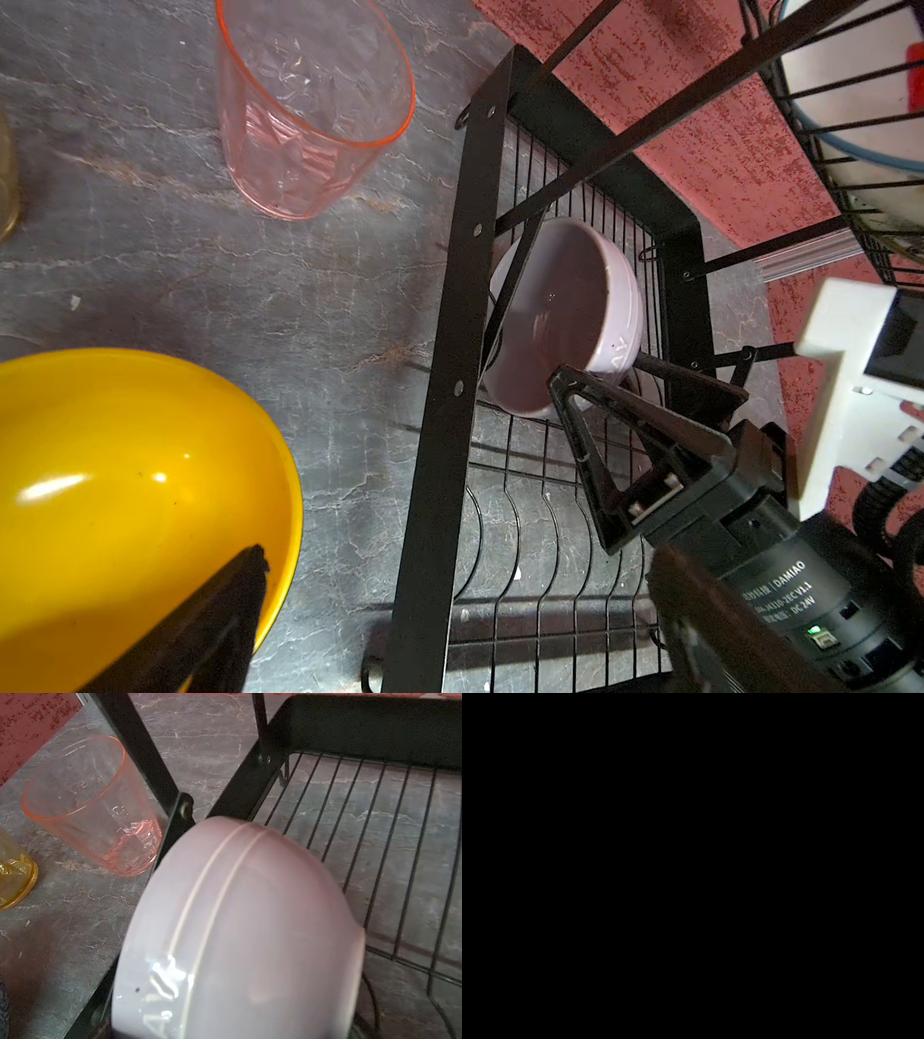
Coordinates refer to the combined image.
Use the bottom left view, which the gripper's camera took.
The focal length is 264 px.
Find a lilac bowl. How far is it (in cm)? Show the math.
Pixel: (242, 930)
Edge pixels: (124, 942), (356, 997)
Apparent span = √((356 - 124)² + (997 - 942)²) = 238 px
Real span ≈ 6.9 cm
Distance from the camera = focal length · real span / apparent span = 264 · 6.9 / 238 = 7.7 cm
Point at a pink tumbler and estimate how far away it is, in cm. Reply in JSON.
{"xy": [96, 808], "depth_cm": 17.7}
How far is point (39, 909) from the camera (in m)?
0.260
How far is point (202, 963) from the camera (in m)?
0.069
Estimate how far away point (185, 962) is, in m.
0.069
